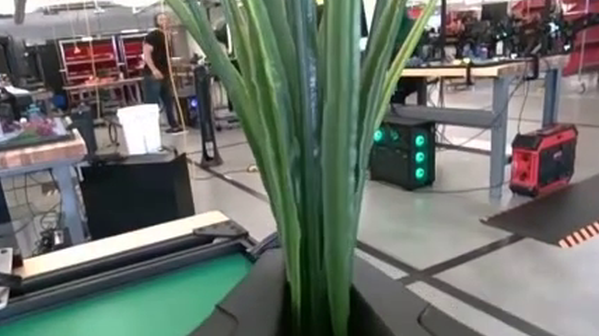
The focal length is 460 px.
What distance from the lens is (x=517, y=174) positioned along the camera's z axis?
10.502ft

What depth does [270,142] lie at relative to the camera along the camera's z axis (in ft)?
0.288

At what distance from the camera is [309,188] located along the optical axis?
88 mm

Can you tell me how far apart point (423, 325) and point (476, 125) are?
348.4cm

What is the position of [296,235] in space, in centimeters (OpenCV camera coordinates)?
(-0.1, 1.3, 8.7)

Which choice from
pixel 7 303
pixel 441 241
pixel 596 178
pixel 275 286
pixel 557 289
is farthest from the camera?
pixel 596 178

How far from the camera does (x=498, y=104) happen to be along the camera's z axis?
3.141 meters

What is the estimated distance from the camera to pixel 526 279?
2173mm

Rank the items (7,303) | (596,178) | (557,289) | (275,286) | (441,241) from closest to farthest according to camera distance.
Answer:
(275,286)
(7,303)
(557,289)
(441,241)
(596,178)

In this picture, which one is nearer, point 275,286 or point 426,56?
point 275,286

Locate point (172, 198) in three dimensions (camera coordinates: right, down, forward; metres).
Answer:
(-0.757, 0.179, 2.644)

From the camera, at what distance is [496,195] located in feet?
10.576

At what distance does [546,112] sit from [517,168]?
1.892 feet

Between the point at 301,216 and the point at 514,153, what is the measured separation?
3.422m

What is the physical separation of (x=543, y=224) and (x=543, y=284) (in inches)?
27.77

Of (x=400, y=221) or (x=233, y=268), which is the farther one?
(x=400, y=221)

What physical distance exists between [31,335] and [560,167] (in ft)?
11.320

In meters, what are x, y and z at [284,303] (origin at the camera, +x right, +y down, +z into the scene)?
(-0.003, 0.025, 0.082)

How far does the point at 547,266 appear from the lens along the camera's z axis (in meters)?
2.254

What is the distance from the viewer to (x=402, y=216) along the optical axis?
3060 millimetres

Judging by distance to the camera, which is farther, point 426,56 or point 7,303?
point 426,56

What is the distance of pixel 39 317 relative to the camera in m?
0.483
